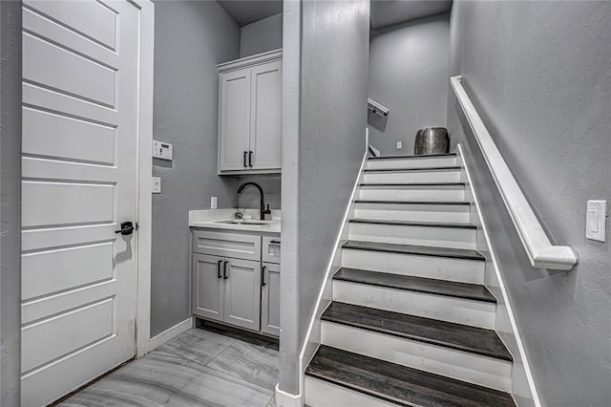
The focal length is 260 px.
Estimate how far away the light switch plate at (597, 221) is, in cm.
66.5
